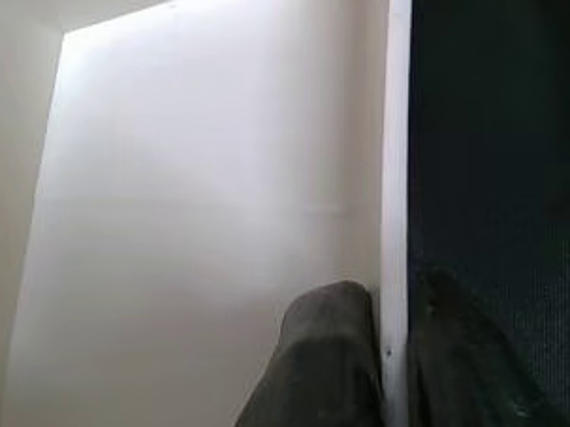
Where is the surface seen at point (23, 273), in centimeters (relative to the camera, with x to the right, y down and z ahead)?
(-4.5, 1.0, 13.3)

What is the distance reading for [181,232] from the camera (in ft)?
0.446

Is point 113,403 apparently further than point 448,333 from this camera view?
Yes

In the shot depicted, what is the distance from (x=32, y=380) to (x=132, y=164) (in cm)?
4.2

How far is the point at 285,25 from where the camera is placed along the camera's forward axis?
5.80 inches

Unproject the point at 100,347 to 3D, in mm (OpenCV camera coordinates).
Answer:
(-30, 22, 127)

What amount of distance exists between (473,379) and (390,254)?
1.4 centimetres

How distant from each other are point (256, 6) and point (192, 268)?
0.175 ft

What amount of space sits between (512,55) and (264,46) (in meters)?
0.051

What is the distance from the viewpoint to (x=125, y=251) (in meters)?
0.135

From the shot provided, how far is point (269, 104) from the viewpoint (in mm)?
142

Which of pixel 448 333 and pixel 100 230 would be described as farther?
pixel 100 230

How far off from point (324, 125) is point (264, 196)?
0.017 meters

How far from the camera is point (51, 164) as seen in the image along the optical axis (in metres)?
0.141

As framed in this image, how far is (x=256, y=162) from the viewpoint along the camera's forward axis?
0.139 meters

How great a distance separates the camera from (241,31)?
149mm

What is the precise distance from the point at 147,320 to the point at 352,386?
6.9 centimetres

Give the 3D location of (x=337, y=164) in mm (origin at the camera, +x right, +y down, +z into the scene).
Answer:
(9, -9, 135)

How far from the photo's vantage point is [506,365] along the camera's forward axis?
0.235 feet

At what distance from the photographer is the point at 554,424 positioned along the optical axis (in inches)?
2.60
